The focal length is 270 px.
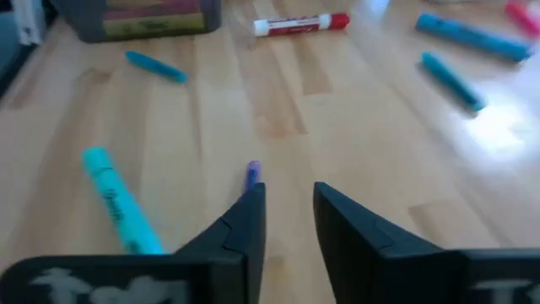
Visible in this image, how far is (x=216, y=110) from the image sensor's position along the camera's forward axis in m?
0.25

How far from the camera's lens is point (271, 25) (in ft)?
1.07

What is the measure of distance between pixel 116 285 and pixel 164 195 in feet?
0.55

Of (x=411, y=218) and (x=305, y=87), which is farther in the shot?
(x=305, y=87)

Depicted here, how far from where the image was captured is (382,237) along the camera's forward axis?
0.212ft

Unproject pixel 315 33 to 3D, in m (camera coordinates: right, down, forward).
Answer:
(0.059, -0.145, 0.341)

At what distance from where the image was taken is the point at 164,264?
3.5 cm

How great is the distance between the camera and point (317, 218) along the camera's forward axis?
100 millimetres

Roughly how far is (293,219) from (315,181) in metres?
0.04

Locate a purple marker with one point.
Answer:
(254,172)

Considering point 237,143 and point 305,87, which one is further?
point 305,87

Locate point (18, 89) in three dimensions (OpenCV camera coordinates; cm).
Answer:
(-25.2, -6.0, 27.5)

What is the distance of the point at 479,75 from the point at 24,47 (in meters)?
0.52

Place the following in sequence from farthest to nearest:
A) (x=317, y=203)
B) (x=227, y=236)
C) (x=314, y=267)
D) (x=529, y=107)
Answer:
(x=529, y=107), (x=314, y=267), (x=317, y=203), (x=227, y=236)

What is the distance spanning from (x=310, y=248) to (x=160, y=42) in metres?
0.30

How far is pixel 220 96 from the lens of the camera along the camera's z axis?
264 millimetres

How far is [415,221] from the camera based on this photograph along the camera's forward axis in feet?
0.58

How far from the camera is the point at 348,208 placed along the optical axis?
0.269ft
